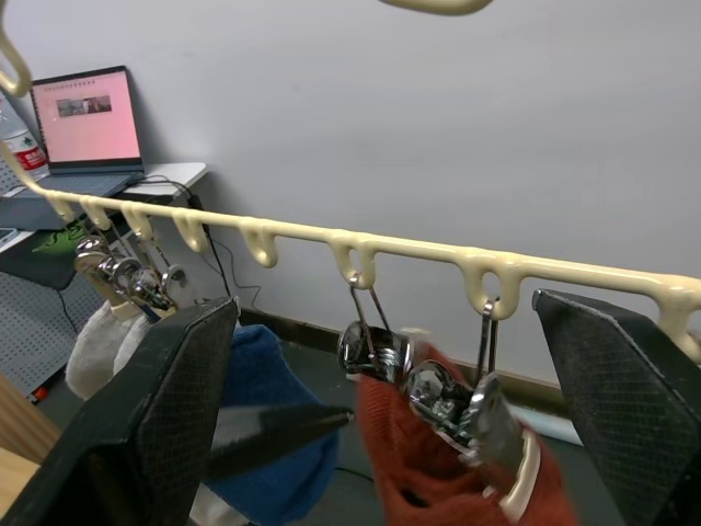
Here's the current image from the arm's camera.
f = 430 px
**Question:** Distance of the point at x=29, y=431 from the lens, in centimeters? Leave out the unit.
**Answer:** 40.7

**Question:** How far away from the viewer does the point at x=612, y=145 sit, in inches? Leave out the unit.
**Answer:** 22.9

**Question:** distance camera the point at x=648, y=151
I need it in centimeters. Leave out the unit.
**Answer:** 56.6

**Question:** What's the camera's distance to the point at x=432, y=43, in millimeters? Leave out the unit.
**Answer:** 607

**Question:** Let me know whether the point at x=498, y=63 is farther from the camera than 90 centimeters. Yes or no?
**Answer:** no

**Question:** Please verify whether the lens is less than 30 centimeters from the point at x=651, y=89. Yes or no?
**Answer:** no

